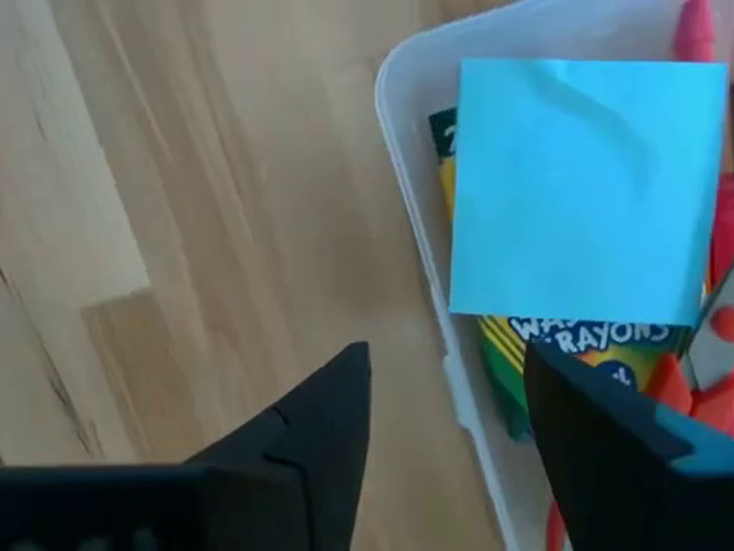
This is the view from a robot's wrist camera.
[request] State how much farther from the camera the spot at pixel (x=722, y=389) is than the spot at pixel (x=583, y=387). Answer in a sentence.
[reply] The difference in camera distance, the spot at pixel (x=722, y=389) minus the spot at pixel (x=583, y=387), is 6.1 cm.
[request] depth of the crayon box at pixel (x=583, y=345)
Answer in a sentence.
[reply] The camera is separated from the crayon box at pixel (x=583, y=345) by 15.2 cm.
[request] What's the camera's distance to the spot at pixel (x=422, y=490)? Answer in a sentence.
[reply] By my estimate, the spot at pixel (x=422, y=490) is 19.8 cm from the camera.
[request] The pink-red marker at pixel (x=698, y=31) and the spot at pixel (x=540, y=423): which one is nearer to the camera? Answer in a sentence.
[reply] The pink-red marker at pixel (x=698, y=31) and the spot at pixel (x=540, y=423) differ in depth, and the closer of them is the spot at pixel (x=540, y=423).
